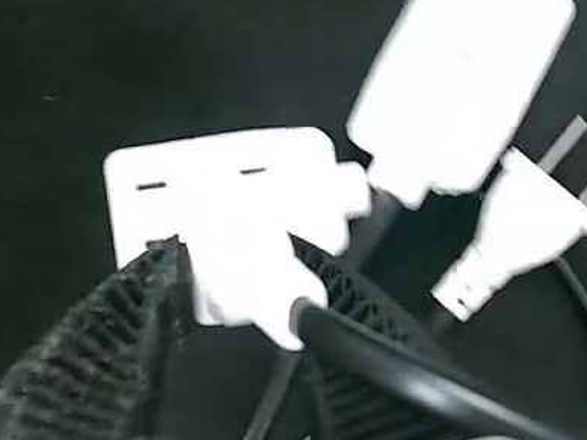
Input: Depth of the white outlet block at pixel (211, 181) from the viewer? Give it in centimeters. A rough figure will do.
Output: I'd say 13 cm.
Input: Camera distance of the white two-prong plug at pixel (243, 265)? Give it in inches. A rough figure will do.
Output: That's 5 in.
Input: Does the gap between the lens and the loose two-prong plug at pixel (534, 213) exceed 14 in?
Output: No.
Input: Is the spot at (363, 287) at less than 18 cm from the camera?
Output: Yes.
